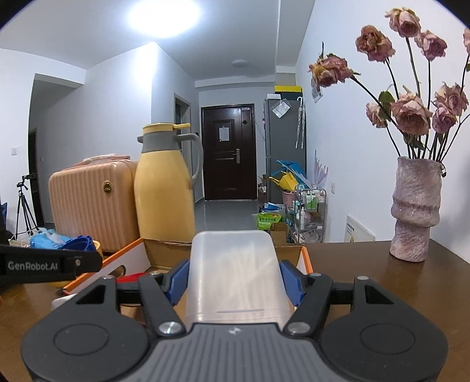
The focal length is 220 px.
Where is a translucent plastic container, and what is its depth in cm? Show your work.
Position in the image: (235, 273)
Edges: (188, 280), (282, 279)
Apparent span = sqrt((282 - 188)**2 + (280 - 279)**2) = 94 px
True span ~ 5.3 cm
Depth = focal length * true span / apparent span = 220 * 5.3 / 94 = 12.4 cm
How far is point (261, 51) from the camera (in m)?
2.817
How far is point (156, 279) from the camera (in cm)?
9.6
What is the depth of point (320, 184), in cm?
212.6
